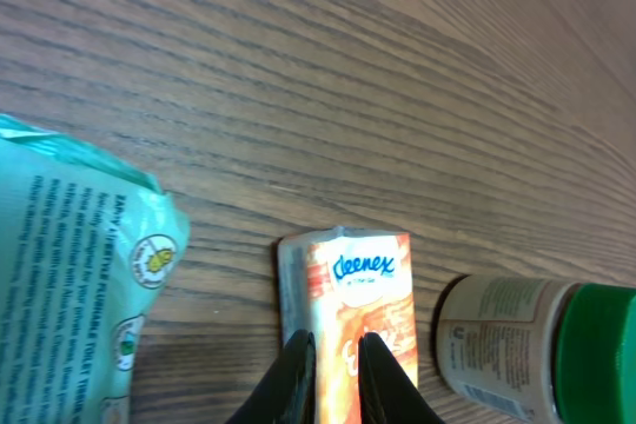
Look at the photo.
Q: In the camera's view, would moving the gripper a little to the left bring it sideways nearer to the packet at (79, 225)?
A: yes
Q: Which way should the gripper move sideways to back away from the packet at (79, 225), left or right, from the camera's view?
A: right
